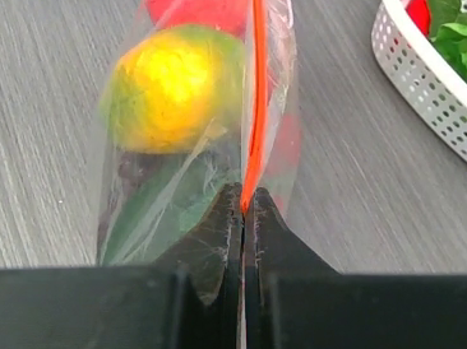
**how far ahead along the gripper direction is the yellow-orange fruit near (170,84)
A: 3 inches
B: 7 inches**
A: 3 inches

